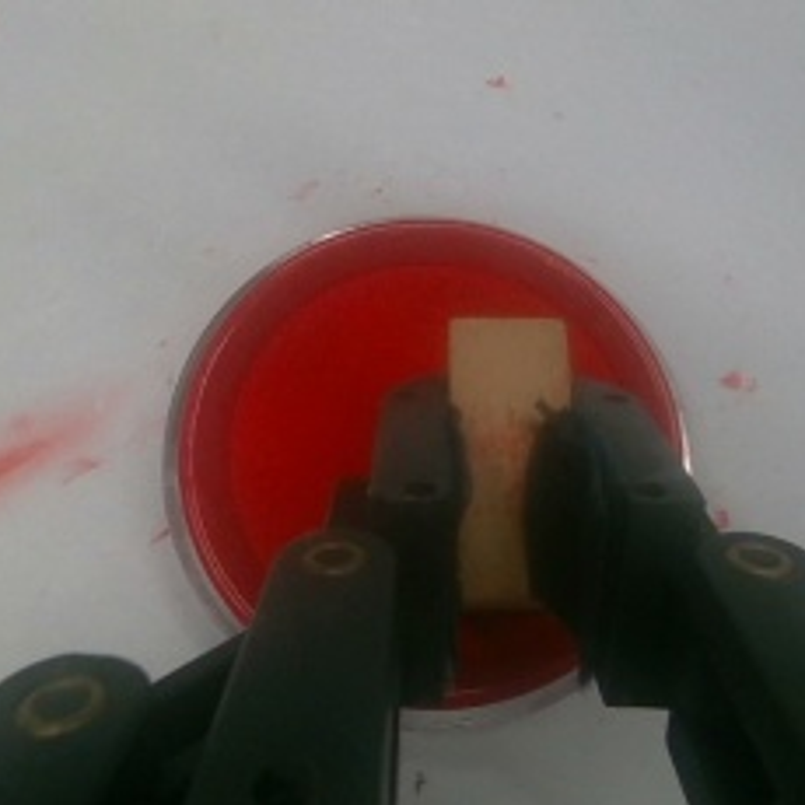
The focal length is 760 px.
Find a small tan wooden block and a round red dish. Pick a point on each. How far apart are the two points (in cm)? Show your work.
Small tan wooden block: pixel (509, 351), depth: about 9.3 cm
Round red dish: pixel (330, 330), depth: about 12.0 cm
Offset in the image plane: about 2.6 cm
Depth offset = 12.0 - 9.3 = 2.7 cm
Total distance = sqrt(offset in the image plane^2 + depth offset^2) = sqrt(2.6^2 + 2.7^2) = 3.7 cm
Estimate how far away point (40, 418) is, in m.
0.125
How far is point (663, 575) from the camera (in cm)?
7.4
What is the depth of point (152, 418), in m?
0.127
